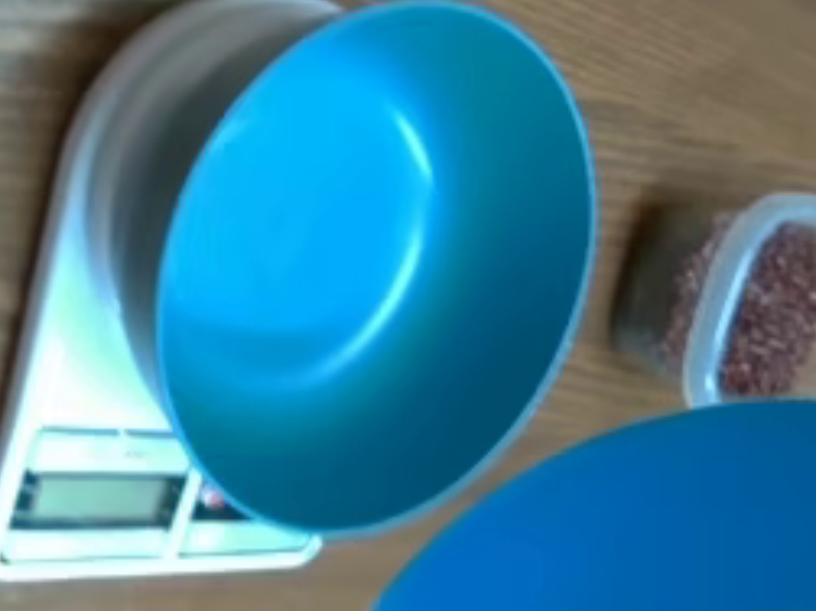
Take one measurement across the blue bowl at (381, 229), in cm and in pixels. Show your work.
True span ≈ 16.6 cm
Opposite edges: (289, 524), (462, 6)
Span in the image = √((462 - 289)² + (524 - 6)²) = 546 px
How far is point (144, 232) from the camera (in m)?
0.28
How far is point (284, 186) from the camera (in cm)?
36.1
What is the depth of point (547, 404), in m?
0.55
